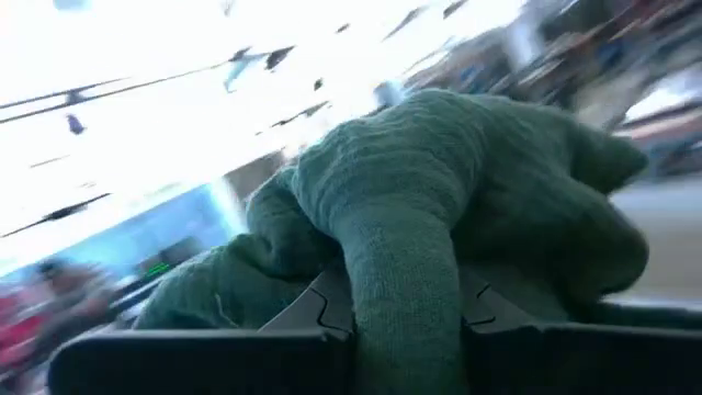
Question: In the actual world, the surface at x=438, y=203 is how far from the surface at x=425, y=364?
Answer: Roughly 0.036m

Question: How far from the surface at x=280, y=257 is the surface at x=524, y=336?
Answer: Roughly 0.078m

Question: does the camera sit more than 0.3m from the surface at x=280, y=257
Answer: No

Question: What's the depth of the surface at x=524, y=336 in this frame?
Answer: Roughly 0.044m

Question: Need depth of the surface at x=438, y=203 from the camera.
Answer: Roughly 0.082m

